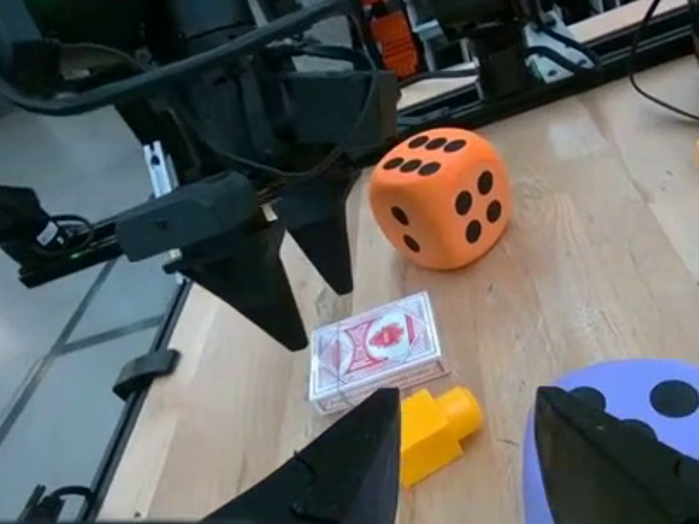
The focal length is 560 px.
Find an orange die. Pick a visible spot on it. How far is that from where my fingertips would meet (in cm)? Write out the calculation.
Where the fingertips would meet: at (466, 408), depth ≈ 10.9 cm
Orange die: at (436, 199), depth ≈ 38.3 cm
Ahead = object depth − fingertip depth = 38.3 − 10.9 = 27.4 cm
Right of the fingertips ≈ 0.6 cm
Down from the fingertips ≈ -9.7 cm
Distance = √(ahead² + right² + down²) = √(27.4² + 0.6² + (-9.7)²) = 29.1 cm
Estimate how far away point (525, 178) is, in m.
0.482
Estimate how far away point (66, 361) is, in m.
2.156
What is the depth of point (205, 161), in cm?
26.0
